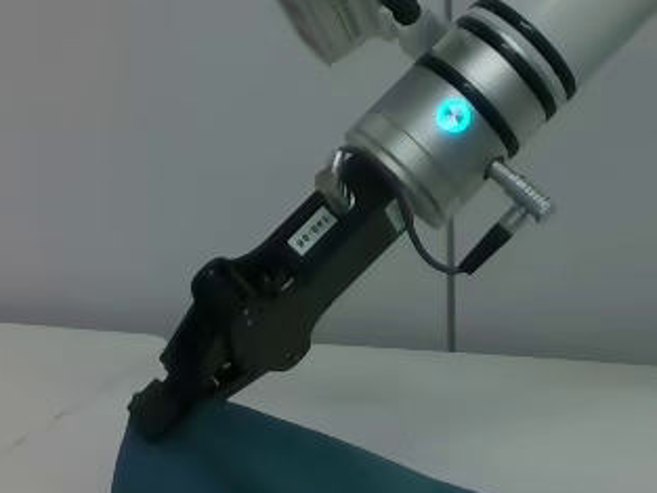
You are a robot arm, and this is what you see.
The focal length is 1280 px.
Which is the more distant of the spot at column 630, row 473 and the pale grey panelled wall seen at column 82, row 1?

pale grey panelled wall seen at column 82, row 1

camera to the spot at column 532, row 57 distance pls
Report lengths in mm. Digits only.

495

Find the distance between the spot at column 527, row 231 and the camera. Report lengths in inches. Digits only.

33.3

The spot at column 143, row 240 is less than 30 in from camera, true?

no

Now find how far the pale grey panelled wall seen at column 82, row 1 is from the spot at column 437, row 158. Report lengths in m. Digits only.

0.478

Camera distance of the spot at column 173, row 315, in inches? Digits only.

37.0

